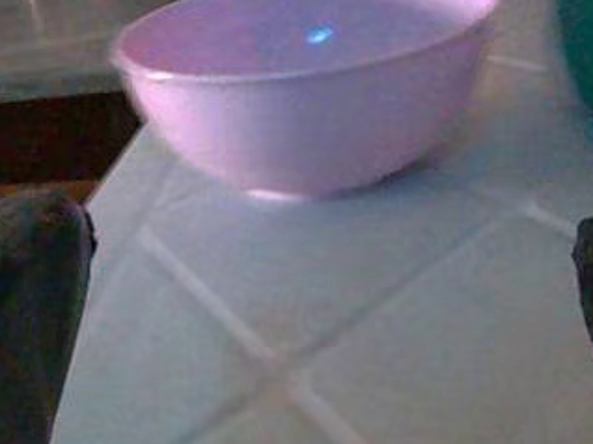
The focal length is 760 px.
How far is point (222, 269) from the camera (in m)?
0.241
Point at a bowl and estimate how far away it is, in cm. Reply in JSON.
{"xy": [299, 84], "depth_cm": 21.3}
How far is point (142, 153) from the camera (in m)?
0.339
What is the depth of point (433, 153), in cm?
28.5
